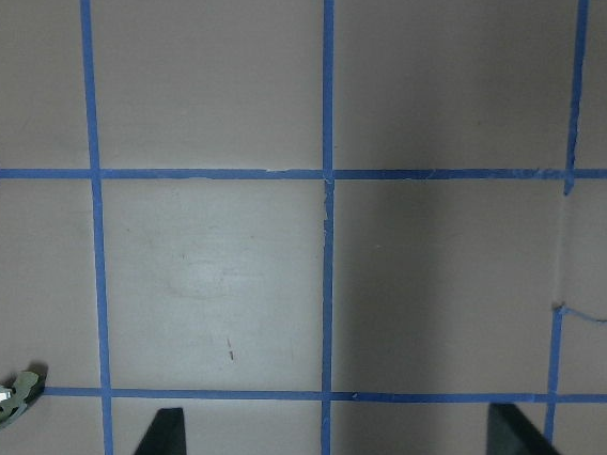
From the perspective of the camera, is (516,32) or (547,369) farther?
(547,369)

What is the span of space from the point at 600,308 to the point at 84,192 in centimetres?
54.9

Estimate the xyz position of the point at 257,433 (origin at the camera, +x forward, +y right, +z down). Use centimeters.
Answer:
(54.1, -5.1, 22.7)

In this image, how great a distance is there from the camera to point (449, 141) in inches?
19.76

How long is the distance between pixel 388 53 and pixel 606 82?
0.709 ft

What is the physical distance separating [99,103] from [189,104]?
3.60 inches

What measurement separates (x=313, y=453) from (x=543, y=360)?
0.267 metres

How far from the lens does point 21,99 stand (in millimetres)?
500

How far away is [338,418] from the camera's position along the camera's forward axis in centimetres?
53.7

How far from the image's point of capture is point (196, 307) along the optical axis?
525 mm

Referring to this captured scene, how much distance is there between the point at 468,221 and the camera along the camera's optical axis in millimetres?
511

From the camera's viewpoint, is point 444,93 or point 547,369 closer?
point 444,93

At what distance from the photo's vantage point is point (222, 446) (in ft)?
1.781

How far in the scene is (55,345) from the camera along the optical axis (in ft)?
1.743

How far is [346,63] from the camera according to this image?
0.494 meters

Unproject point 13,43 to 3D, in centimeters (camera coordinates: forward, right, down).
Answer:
(49.4, -29.1, -18.5)

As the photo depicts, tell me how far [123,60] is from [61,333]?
0.971 ft

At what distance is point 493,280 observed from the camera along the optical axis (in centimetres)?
51.8

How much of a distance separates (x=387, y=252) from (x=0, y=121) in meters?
0.420

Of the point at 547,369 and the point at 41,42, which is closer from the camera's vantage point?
the point at 41,42

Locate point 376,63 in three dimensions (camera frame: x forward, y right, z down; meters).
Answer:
(0.494, 0.072, -0.162)
